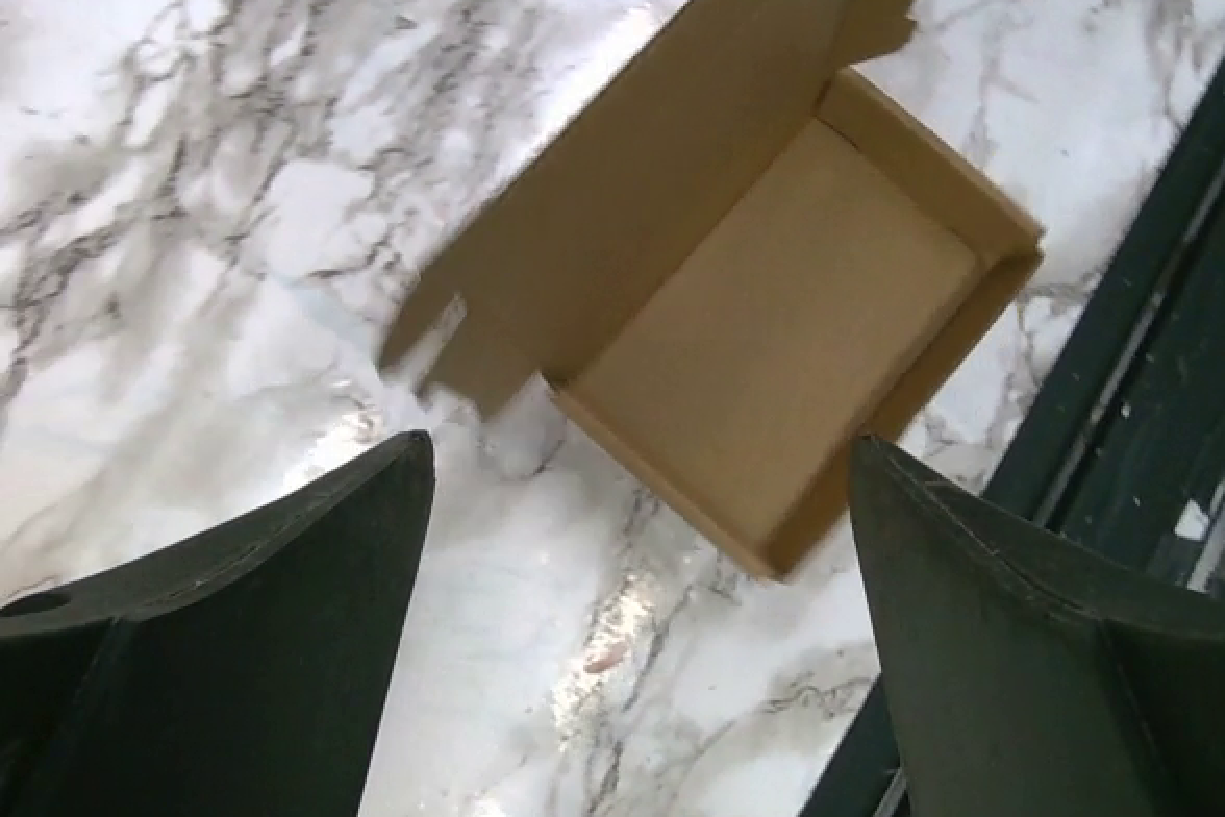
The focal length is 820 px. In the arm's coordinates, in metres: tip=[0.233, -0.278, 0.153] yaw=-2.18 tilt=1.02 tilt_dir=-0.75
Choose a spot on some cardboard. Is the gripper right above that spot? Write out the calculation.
Cardboard: pixel (746, 265)
Going straight down, the gripper lands at: (568, 455)
Gap right in the image ≈ 0.064 m
Gap up in the image ≈ 0.069 m
Image right, in the arm's axes = (cos(yaw), sin(yaw)) = (cos(-2.18), sin(-2.18)) = (-0.572, -0.820)
Image up, in the arm's axes = (-sin(yaw), cos(yaw)) = (0.820, -0.572)
Move = gap right * image right + gap up * image up = 0.064 * (-0.572, -0.820) + 0.069 * (0.820, -0.572) = (0.020, -0.092) m
New position = tip + move = (0.233, -0.278) + (0.020, -0.092) = (0.253, -0.370) m
Distance to move = sqrt(0.020^2 + (-0.092)^2) = 0.094 m
Lined up (within 0.02 m)? 0.094 >= 0.02, so no
